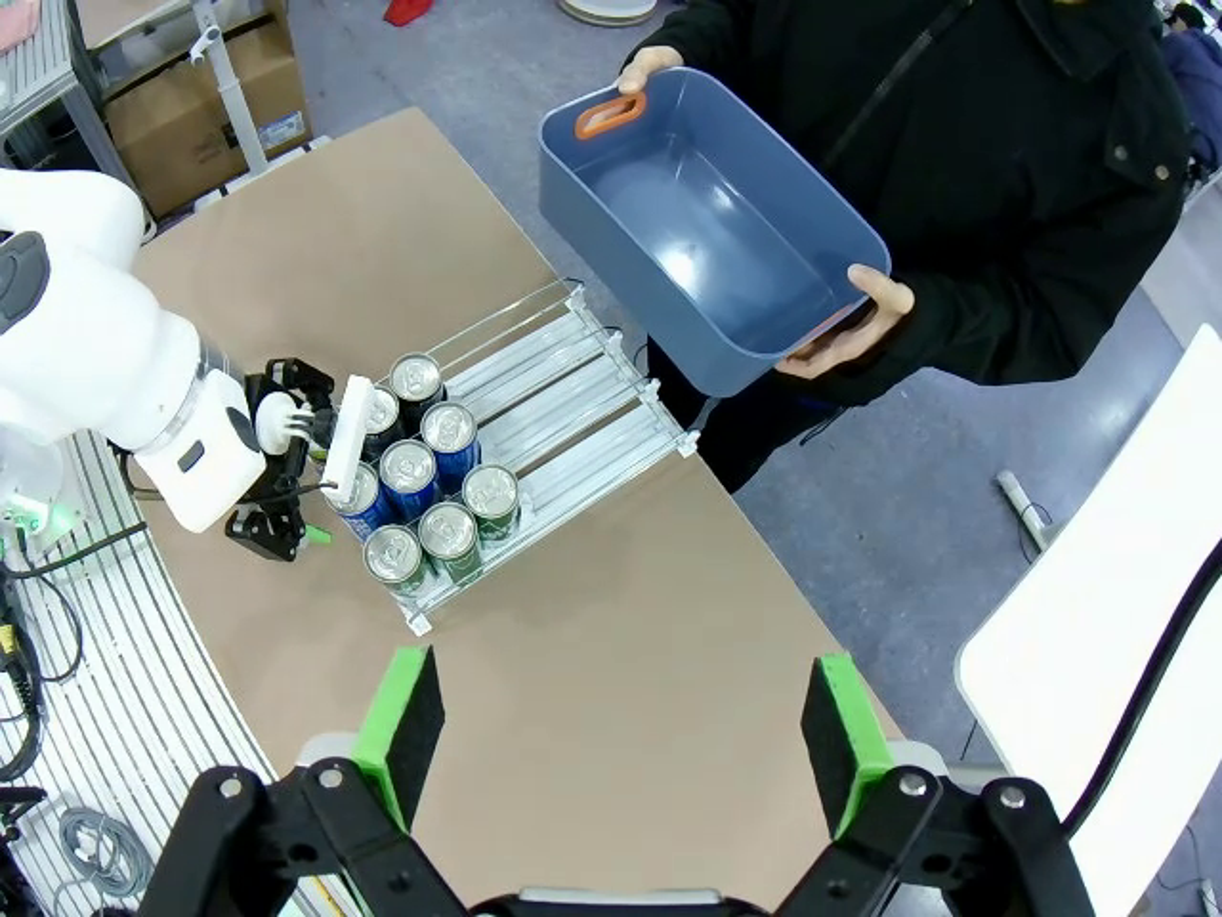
The actual distance between the rack near (569, 419) and the blue bin near (697, 214) is close to 28.0 cm.
The true width of the green can near (447, 526) is 4.8 cm.
The camera is separated from the blue bin by 62.2 cm.
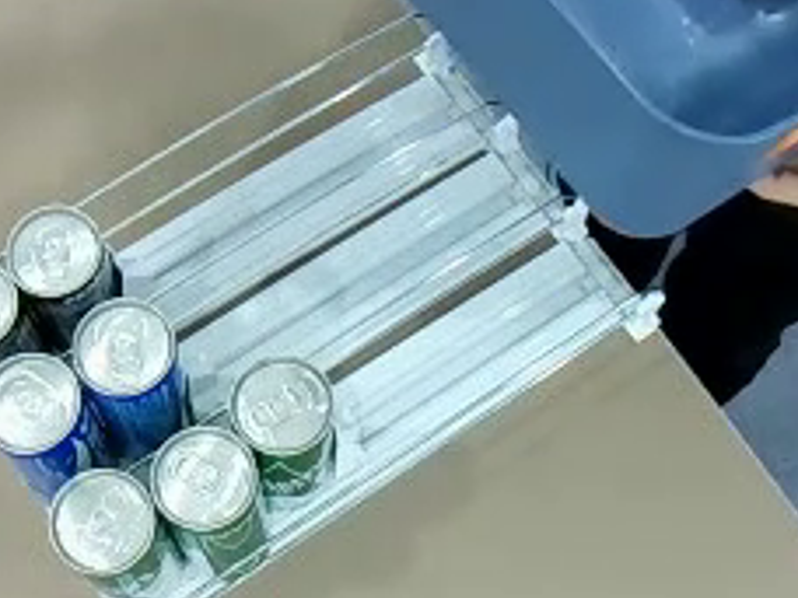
The camera is separated from the green can near (281, 400) by 61.4 cm.
